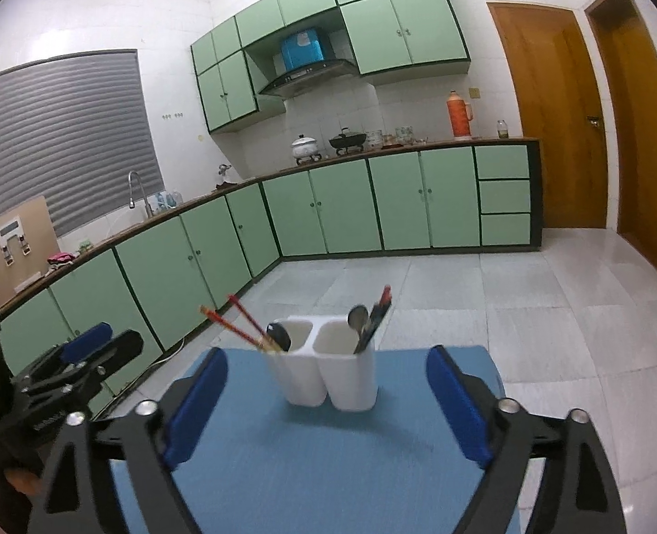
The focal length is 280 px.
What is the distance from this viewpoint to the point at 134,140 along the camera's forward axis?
1.66m

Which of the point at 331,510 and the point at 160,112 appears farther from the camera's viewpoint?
the point at 160,112

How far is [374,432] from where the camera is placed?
326 millimetres

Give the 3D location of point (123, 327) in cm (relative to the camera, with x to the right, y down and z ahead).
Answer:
(-110.3, 31.8, 119.5)

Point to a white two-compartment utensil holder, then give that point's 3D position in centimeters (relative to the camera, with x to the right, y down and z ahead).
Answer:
(331, 375), at (0.4, 13.6, 33.6)

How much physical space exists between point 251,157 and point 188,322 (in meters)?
1.97

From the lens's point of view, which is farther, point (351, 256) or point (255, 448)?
point (351, 256)

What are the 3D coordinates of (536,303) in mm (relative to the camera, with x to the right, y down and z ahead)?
(1073, 184, 1155)

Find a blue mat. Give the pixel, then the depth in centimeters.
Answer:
[327, 464], 29.3 centimeters

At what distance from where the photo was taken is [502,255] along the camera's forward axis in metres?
1.69

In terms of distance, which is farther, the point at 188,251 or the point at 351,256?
the point at 351,256

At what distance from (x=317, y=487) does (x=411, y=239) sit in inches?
74.36

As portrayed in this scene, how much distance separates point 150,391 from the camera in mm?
1186

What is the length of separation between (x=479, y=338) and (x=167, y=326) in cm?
166.8

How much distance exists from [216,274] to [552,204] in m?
2.77

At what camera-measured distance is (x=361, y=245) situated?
2180 mm

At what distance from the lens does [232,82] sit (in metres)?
2.02

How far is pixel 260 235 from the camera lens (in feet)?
7.48

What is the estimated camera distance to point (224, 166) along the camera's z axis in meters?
2.42
